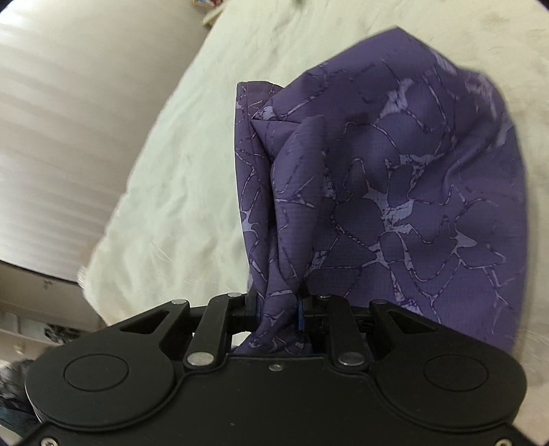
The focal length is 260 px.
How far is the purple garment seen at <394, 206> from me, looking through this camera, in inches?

~7 inches

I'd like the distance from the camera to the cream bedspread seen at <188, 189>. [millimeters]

~384 millimeters

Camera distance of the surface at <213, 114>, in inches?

~16 inches

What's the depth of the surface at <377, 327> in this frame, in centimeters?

~8 centimeters

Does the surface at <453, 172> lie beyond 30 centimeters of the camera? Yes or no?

no

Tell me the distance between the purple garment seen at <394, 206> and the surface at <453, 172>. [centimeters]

~5 centimeters

